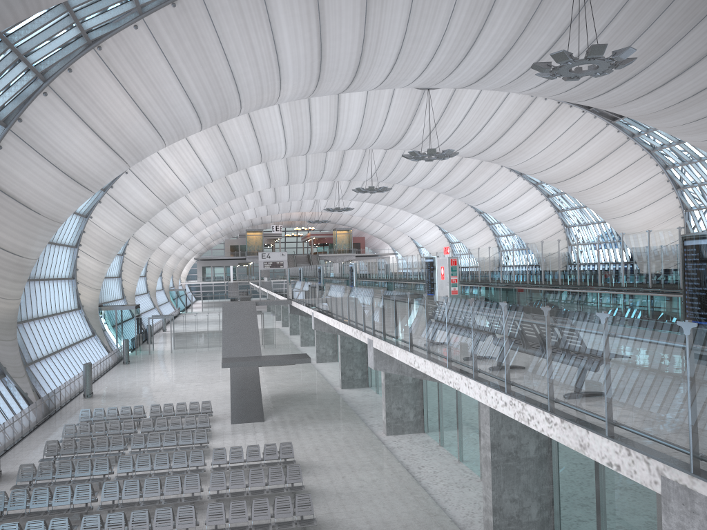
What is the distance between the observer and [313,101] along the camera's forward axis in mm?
42901

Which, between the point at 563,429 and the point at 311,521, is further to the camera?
the point at 311,521

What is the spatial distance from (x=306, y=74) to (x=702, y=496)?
2800 cm

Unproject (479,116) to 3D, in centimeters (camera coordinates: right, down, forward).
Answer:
(966, -1140, 4693)

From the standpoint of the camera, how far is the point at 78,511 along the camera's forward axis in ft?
52.3

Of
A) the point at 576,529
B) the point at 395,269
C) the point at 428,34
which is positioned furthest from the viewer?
the point at 395,269

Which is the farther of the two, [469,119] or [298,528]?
[469,119]

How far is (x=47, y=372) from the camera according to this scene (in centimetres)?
3329

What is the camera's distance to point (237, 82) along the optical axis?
91.7 feet

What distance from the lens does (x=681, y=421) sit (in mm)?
4313

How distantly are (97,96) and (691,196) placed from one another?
149 feet

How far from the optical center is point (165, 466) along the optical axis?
19108 millimetres

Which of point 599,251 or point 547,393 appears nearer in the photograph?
point 547,393

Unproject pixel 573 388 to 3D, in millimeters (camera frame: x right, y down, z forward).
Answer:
(2039, 1149, 5677)

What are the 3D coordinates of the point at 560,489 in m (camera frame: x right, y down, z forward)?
(4.86, 5.26, 14.33)

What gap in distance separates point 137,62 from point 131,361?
92.0 ft

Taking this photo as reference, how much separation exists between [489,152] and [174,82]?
3249cm

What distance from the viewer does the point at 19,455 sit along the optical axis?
22.5 metres

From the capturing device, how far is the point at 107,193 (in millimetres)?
42000

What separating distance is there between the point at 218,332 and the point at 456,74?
29.8 m

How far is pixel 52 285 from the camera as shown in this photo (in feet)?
127

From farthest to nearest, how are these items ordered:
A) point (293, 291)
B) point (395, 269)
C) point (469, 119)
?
point (469, 119), point (395, 269), point (293, 291)

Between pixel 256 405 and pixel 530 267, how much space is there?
570 inches
